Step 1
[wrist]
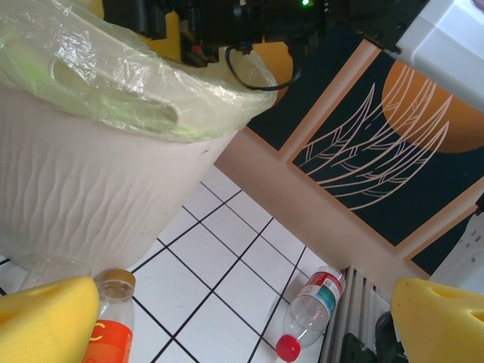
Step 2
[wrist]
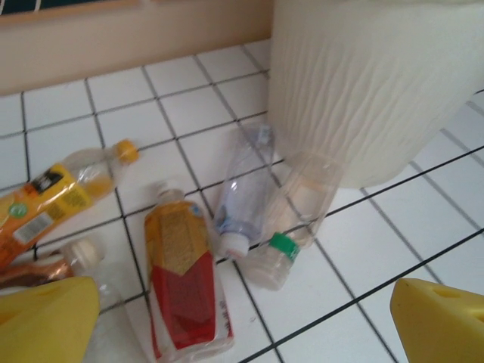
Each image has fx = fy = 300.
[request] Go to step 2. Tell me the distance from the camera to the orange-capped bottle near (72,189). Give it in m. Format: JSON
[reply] {"value_m": 0.321}
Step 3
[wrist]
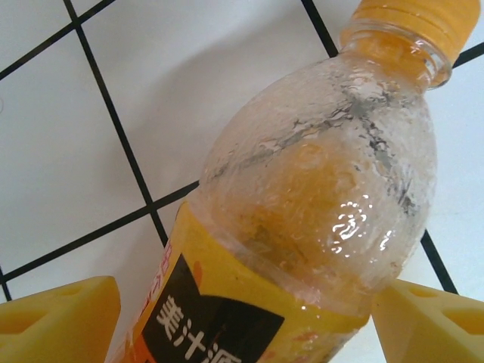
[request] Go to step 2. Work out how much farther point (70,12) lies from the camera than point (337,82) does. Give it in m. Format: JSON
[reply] {"value_m": 0.167}
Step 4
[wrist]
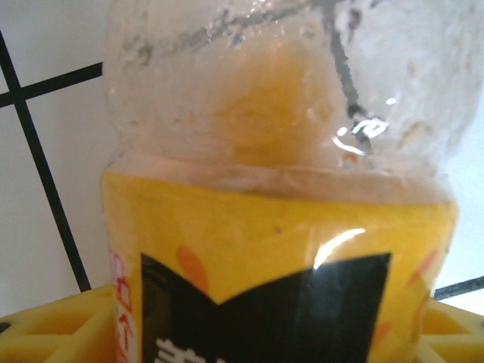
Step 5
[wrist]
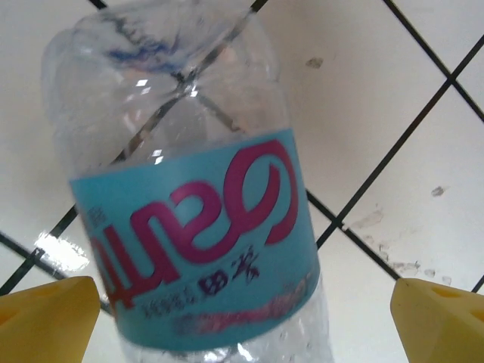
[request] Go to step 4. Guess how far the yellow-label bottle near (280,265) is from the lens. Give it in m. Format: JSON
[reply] {"value_m": 0.046}
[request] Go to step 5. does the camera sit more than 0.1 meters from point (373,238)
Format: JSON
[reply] {"value": true}
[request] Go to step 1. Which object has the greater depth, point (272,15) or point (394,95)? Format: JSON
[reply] {"value": "point (394,95)"}
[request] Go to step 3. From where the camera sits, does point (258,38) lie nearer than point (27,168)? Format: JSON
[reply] {"value": true}
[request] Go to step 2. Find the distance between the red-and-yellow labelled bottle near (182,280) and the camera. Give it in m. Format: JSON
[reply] {"value_m": 0.258}
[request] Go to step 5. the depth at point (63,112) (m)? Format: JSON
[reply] {"value_m": 0.121}
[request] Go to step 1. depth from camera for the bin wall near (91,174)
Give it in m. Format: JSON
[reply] {"value_m": 0.252}
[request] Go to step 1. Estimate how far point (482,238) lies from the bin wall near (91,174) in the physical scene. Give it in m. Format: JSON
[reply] {"value_m": 0.385}
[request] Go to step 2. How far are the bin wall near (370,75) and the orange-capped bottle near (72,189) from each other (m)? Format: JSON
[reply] {"value_m": 0.317}
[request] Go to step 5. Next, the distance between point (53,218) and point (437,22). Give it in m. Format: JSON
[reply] {"value_m": 0.210}
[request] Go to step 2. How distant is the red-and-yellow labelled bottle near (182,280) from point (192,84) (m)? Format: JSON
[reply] {"value_m": 0.366}
